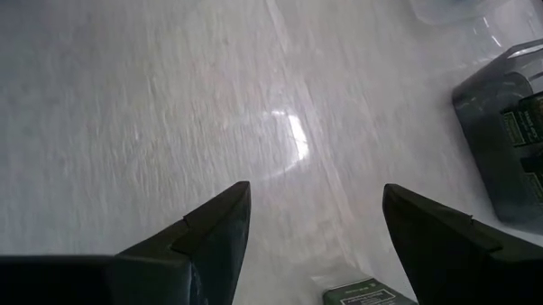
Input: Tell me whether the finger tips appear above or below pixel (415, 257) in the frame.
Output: above
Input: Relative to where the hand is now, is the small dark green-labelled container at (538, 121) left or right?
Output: right
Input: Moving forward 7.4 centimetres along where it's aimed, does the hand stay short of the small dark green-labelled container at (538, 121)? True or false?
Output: true
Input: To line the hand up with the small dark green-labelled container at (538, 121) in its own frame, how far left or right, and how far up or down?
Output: right 22.5 centimetres and down 2.0 centimetres
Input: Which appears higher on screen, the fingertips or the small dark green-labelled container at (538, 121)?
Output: the small dark green-labelled container at (538, 121)
